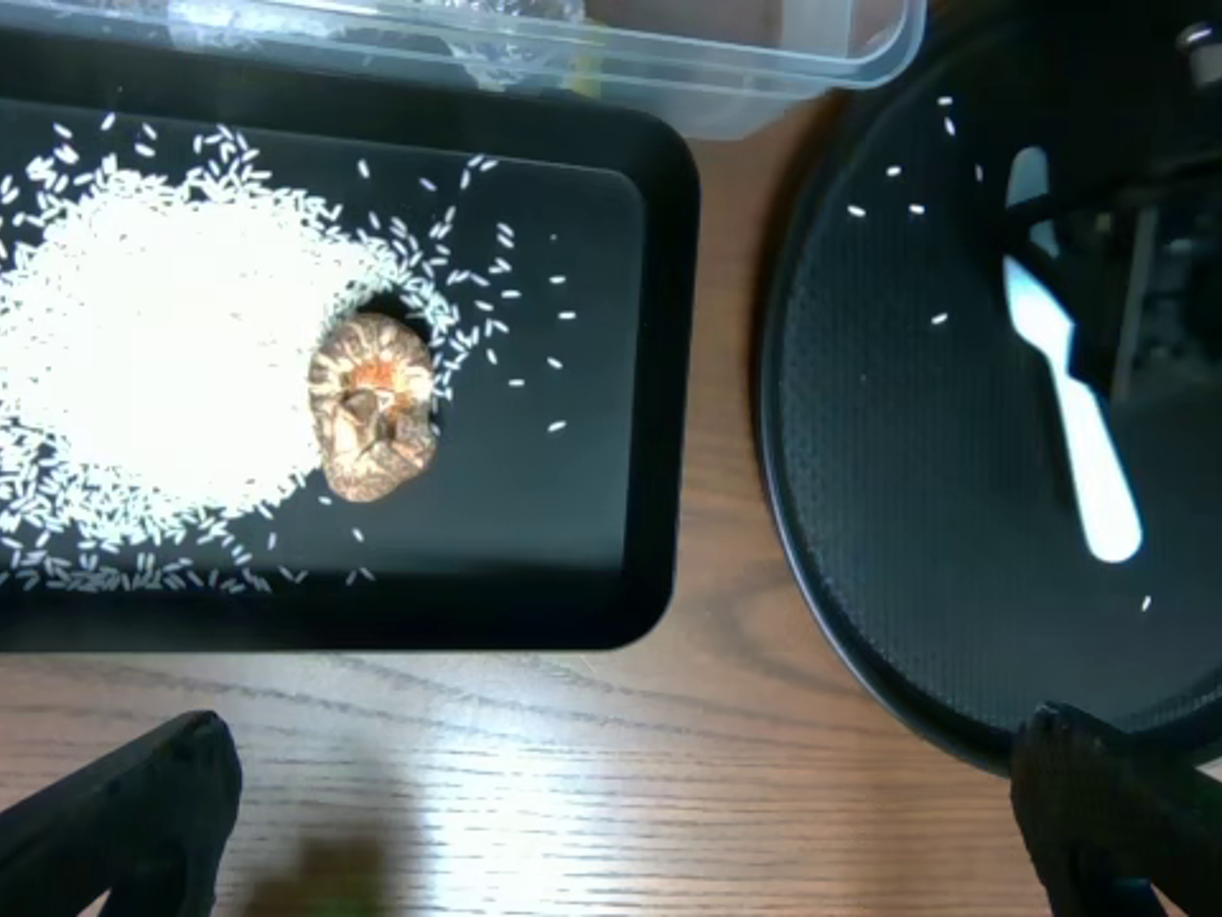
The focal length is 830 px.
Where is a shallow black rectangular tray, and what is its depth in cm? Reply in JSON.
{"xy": [523, 543], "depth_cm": 32.3}
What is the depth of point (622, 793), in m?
0.34
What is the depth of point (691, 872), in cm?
35.1
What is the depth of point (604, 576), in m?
0.33
